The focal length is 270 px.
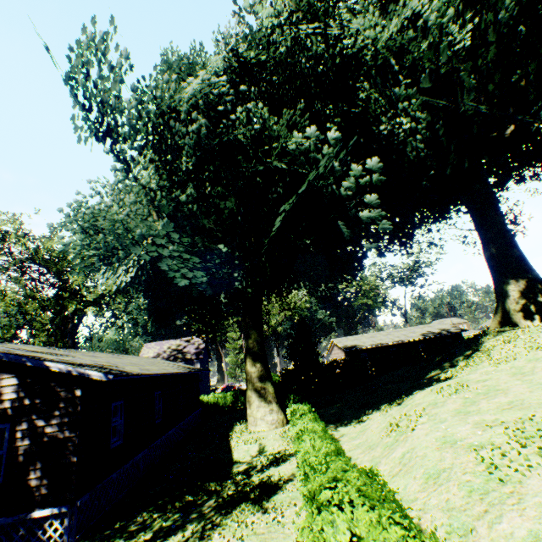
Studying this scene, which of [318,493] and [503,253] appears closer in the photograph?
[318,493]

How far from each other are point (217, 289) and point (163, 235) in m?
4.42

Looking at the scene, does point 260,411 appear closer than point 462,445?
No

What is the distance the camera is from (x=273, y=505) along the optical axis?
8312 millimetres

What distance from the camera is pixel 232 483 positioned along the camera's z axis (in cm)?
1044

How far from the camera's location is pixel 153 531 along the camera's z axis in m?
7.83

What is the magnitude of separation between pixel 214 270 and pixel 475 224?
57.7ft

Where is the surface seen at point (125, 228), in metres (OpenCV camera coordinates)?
(-8.04, -2.37, 15.00)

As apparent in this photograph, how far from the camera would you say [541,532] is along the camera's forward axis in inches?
170

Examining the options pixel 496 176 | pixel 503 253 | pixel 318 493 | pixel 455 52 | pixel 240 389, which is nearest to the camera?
pixel 318 493

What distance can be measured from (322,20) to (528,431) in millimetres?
15647

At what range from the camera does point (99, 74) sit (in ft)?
29.2

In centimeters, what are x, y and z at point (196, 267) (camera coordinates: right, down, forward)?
(-385, -20, 1406)

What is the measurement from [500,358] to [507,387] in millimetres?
3917

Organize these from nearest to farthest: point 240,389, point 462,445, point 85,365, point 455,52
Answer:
1. point 462,445
2. point 85,365
3. point 455,52
4. point 240,389

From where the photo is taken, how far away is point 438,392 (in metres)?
11.8

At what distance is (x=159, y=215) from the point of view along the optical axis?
687 inches

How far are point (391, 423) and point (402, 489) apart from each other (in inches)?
154

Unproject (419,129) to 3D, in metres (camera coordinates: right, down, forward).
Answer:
(7.27, -6.94, 13.26)

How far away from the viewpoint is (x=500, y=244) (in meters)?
17.0

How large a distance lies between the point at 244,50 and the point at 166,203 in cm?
727

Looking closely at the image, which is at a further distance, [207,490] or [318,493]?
[207,490]

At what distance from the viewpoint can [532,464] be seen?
573cm
